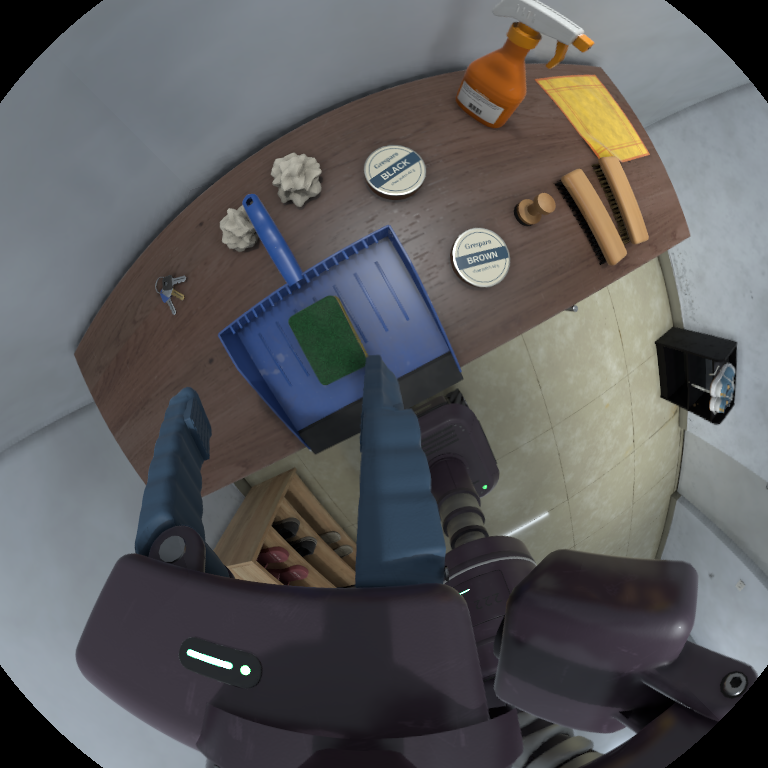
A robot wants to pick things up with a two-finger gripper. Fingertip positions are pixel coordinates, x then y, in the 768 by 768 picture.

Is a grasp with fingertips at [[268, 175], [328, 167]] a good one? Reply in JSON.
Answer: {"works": true}

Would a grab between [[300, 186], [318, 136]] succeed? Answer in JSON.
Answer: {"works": false, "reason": "finger_hits_object"}

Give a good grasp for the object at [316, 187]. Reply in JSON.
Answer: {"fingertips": [[293, 208], [300, 150]]}

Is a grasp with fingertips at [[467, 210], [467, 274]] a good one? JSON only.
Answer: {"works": false, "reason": "finger_hits_object"}

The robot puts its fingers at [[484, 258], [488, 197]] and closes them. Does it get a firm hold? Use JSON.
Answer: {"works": false, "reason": "finger_hits_object"}

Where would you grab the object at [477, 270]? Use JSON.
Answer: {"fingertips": [[462, 228], [492, 290]]}

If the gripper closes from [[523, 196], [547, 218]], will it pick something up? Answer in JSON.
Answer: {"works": true}

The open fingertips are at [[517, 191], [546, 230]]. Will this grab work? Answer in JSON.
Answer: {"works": true}

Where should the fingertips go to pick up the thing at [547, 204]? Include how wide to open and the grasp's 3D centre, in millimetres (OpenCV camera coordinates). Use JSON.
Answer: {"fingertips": [[525, 192], [545, 224]], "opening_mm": 49, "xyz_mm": [193, -223, 281]}

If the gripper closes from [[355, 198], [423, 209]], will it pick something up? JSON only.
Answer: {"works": false, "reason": "slips"}

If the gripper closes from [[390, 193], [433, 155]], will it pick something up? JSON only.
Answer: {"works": false, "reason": "finger_hits_object"}

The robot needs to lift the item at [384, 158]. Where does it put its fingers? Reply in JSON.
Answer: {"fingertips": [[359, 173], [429, 179]]}

